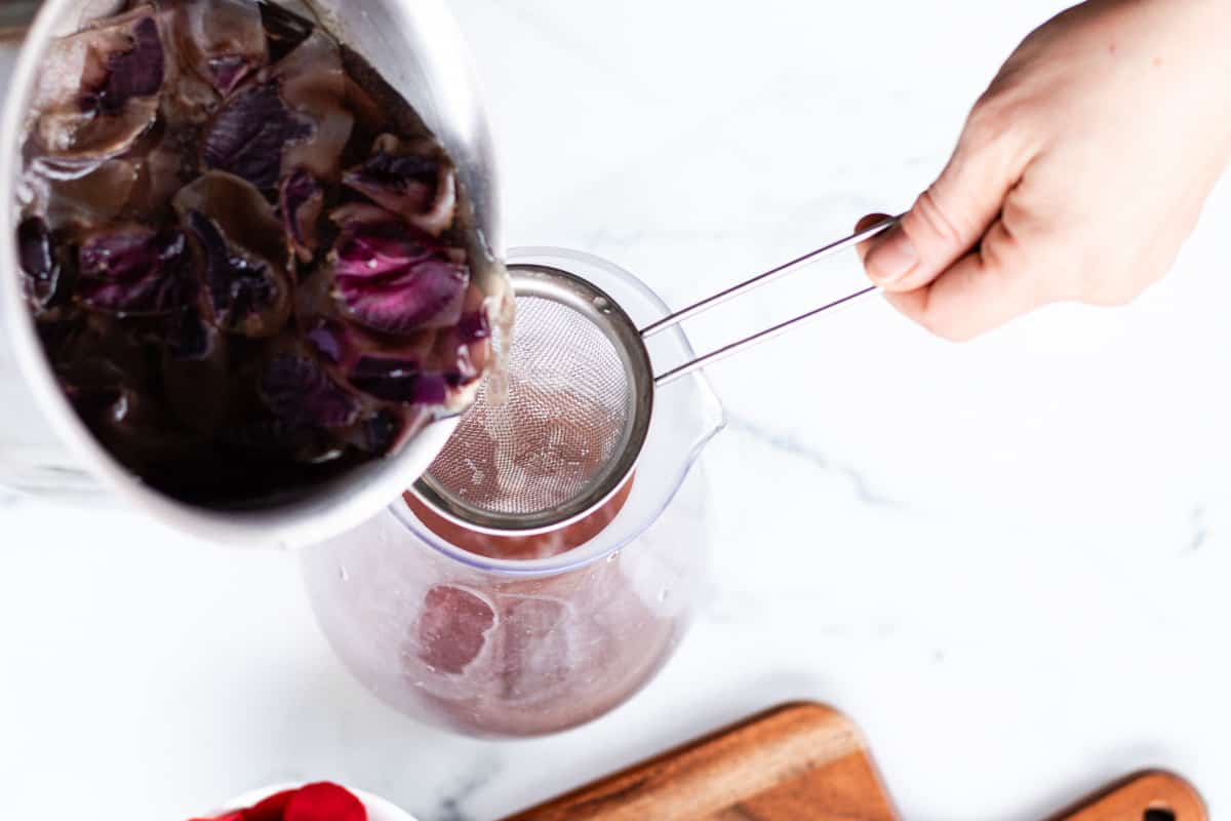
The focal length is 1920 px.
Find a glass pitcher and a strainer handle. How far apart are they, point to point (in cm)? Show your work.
Glass pitcher: pixel (530, 588), depth ≈ 64.3 cm
Strainer handle: pixel (757, 283), depth ≈ 62.0 cm
Offset across the image ≈ 12.5 cm
Depth offset = 64.3 - 62.0 = 2.3 cm
Straight-line distance = √(offset across the image² + depth offset²) = √(12.5² + 2.3²) = 12.7 cm
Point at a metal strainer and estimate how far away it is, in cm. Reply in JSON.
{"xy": [570, 404], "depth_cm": 67.6}
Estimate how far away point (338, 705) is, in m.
0.734
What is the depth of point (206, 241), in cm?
52.8
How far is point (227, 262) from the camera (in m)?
0.528
